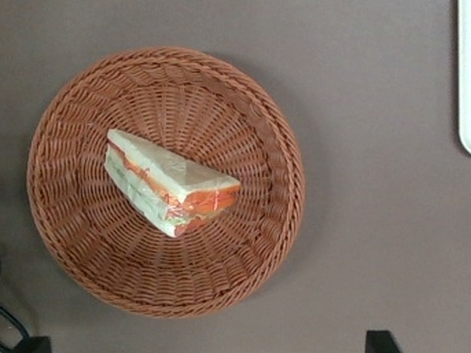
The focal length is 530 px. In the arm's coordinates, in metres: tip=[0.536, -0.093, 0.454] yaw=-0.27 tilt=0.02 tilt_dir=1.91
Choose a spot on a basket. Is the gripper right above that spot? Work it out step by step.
Basket: at (251, 265)
Spot straight below the gripper: (274, 153)
Error right in the image ≈ -0.026 m
Error up in the image ≈ -0.126 m
Image right, in the arm's axes = (cos(yaw), sin(yaw)) = (cos(-0.27), sin(-0.27)) = (0.964, -0.267)
Image up, in the arm's axes = (-sin(yaw), cos(yaw)) = (0.267, 0.964)
Move = error right × image right + error up × image up = -0.026 × (0.964, -0.267) + (-0.126) × (0.267, 0.964) = (-0.059, -0.115) m
New position = tip + move = (0.536, -0.093) + (-0.059, -0.115) = (0.477, -0.208) m
Distance to move = √((-0.059)² + (-0.115)²) = 0.129 m
Lined up (within 0.02 m)? 0.129 ≥ 0.02, so no
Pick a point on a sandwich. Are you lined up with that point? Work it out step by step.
Sandwich: at (169, 184)
Spot straight below the gripper: (274, 153)
Error right in the image ≈ -0.096 m
Error up in the image ≈ -0.016 m
Image right, in the arm's axes = (cos(yaw), sin(yaw)) = (cos(-0.27), sin(-0.27)) = (0.964, -0.267)
Image up, in the arm's axes = (-sin(yaw), cos(yaw)) = (0.267, 0.964)
Move = error right × image right + error up × image up = -0.096 × (0.964, -0.267) + (-0.016) × (0.267, 0.964) = (-0.097, 0.010) m
New position = tip + move = (0.536, -0.093) + (-0.097, 0.010) = (0.439, -0.083) m
Distance to move = √((-0.097)² + 0.010²) = 0.098 m
Lined up (within 0.02 m)? 0.098 ≥ 0.02, so no
